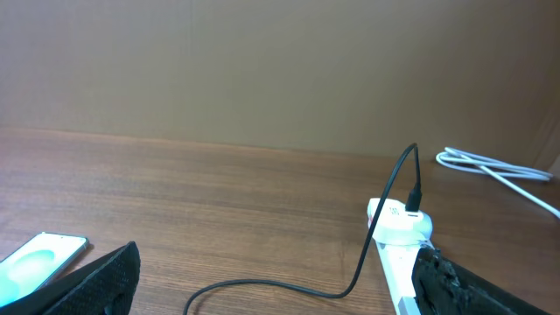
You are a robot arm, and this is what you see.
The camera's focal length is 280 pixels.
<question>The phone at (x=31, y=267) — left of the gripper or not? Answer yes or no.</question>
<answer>yes</answer>
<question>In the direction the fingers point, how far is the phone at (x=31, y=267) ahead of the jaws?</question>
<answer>approx. 0.152 meters</answer>
